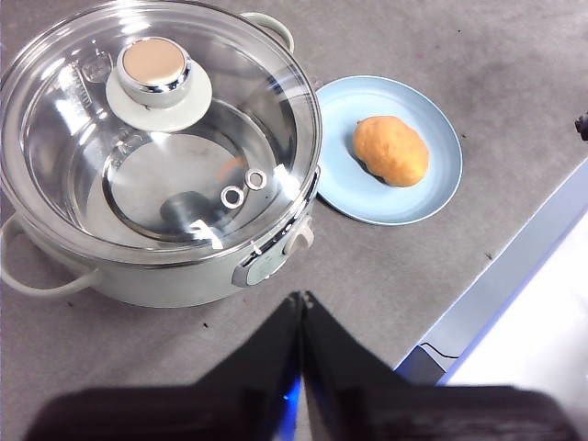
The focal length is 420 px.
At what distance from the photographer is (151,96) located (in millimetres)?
271

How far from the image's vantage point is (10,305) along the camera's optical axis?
0.385m

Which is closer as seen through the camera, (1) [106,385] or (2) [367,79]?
(1) [106,385]

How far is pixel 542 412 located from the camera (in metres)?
0.053

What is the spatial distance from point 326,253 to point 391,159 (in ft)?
0.403

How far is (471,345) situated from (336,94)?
1.072ft

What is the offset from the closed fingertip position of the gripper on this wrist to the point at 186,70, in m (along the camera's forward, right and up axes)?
(0.145, -0.075, 0.127)

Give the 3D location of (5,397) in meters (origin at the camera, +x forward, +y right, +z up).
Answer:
(0.354, -0.251, -0.151)

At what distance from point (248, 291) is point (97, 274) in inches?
6.25

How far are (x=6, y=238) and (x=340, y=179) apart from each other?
318mm

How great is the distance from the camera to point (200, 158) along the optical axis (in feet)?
1.364

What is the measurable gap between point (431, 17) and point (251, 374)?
26.06 inches

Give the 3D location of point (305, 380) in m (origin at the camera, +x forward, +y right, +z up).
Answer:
(0.114, 0.001, -0.043)

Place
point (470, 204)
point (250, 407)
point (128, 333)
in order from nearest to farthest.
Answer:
point (250, 407) < point (128, 333) < point (470, 204)

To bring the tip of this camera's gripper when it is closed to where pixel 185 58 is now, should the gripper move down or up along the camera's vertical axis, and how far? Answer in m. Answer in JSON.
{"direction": "up", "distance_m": 0.136}

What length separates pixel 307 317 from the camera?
0.110 meters

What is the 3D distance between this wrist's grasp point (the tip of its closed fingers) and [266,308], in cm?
29.2

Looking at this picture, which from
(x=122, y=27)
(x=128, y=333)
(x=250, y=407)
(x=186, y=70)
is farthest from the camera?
(x=128, y=333)

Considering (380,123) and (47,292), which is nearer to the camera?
(47,292)

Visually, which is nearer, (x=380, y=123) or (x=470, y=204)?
(x=380, y=123)

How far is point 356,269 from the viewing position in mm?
445

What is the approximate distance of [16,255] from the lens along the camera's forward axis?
0.404 m

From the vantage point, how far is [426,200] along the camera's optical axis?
1.591ft

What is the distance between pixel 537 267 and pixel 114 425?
525 mm

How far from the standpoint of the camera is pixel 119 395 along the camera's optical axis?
5.6cm

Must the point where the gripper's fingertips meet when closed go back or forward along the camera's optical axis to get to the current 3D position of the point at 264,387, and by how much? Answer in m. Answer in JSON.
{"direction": "back", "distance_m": 0.057}

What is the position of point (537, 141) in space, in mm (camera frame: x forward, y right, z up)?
(554, 313, 105)
